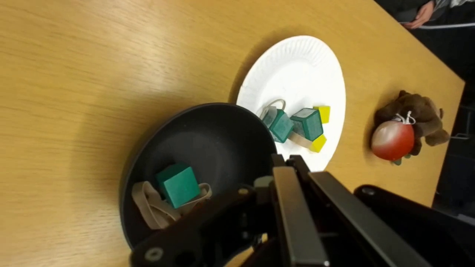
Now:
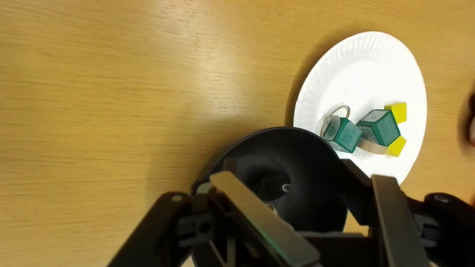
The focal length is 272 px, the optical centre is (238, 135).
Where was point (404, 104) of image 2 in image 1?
[328, 107]
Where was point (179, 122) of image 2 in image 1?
[119, 84]
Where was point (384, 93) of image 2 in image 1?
[314, 95]
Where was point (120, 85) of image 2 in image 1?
[54, 29]
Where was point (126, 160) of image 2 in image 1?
[50, 115]
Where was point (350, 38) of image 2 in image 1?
[294, 37]
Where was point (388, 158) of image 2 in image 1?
[310, 154]
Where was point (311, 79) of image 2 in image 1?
[256, 68]
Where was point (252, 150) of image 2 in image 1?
[193, 127]
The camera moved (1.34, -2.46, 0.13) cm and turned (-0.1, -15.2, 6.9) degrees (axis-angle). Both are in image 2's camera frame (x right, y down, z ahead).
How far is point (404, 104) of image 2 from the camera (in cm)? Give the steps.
Same point in image 1: (328, 107)
Lens distortion: small
With the camera's turn undone = (328, 107) rotated by (0.1, 15.2, -6.9) degrees = (413, 86)
Parallax in y = 86 − 104 = -18 px
Pixels from centre = 86 − 135 = -49 px
Depth = (focal length × move down − pixels from centre × move ahead) ÷ parallax = (272 × (-2.46) − (-49) × 0.13) ÷ (-18) = (-669.12 − (-6.37)) ÷ (-18) = -662.75 ÷ (-18) = 36.8 cm
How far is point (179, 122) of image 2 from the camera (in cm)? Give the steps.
Same point in image 1: (119, 84)
Lens distortion: small
With the camera's turn undone = (119, 84) rotated by (0.1, 15.2, -6.9) degrees = (193, 97)
Parallax in y = 97 − 122 = -25 px
Pixels from centre = 97 − 135 = -38 px
Depth = (focal length × move down − pixels from centre × move ahead) ÷ parallax = (272 × (-2.46) − (-38) × 0.13) ÷ (-25) = (-669.12 − (-4.94)) ÷ (-25) = -664.18 ÷ (-25) = 26.6 cm
